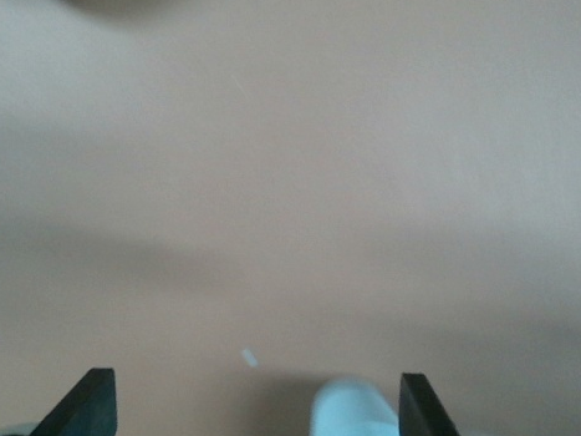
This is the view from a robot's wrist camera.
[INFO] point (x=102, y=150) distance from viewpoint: 13.3 inches
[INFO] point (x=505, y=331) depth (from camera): 14.6 inches
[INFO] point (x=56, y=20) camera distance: 12.7 inches
